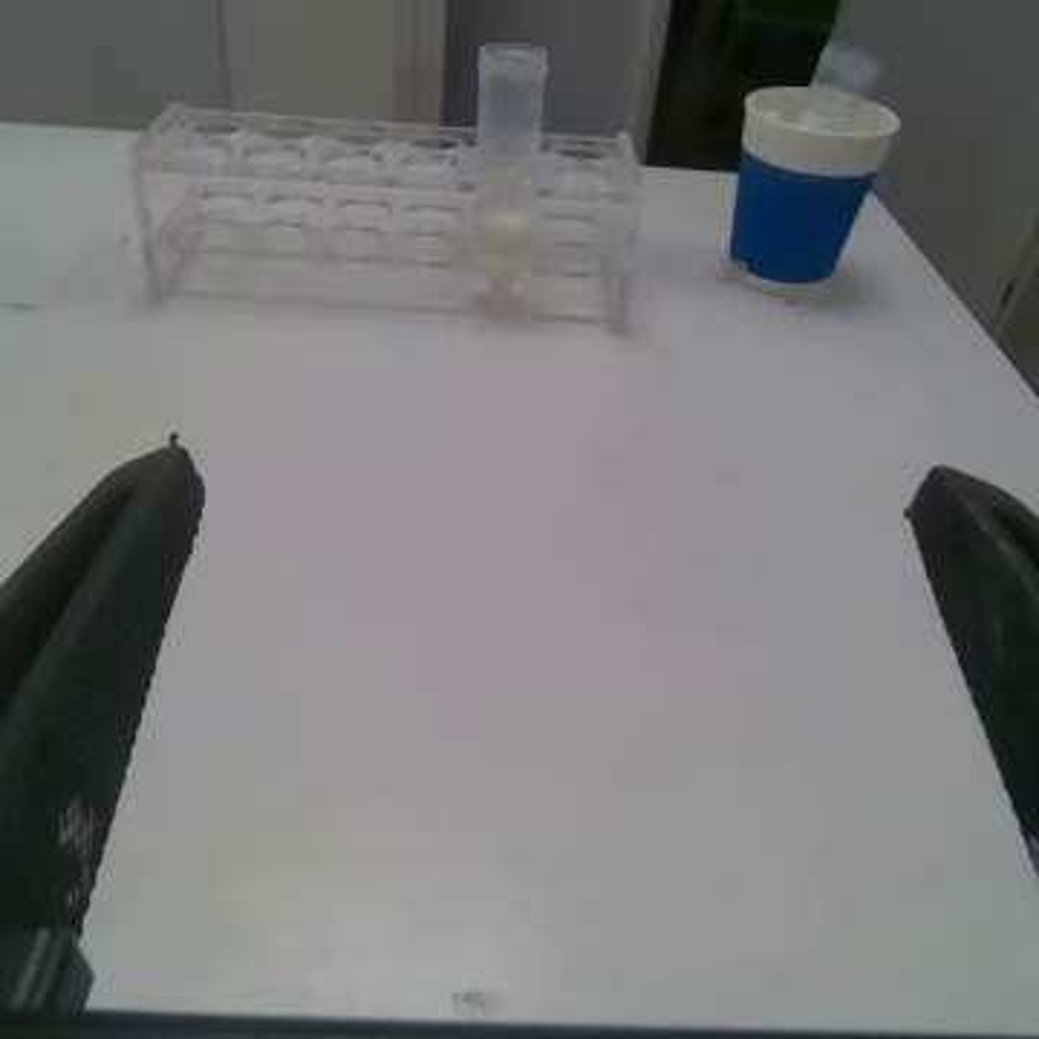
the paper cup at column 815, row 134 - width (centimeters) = 6.2
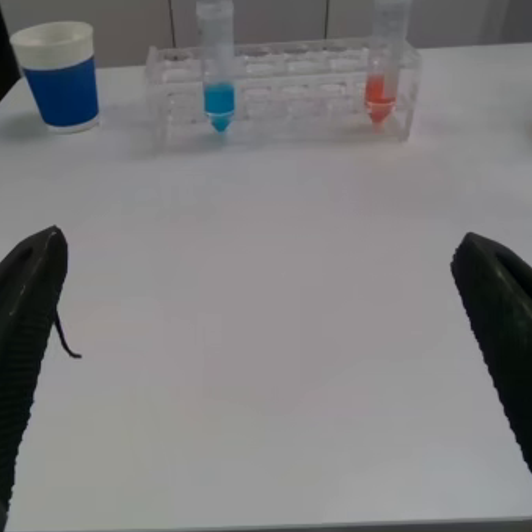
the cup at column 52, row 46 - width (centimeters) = 6.4
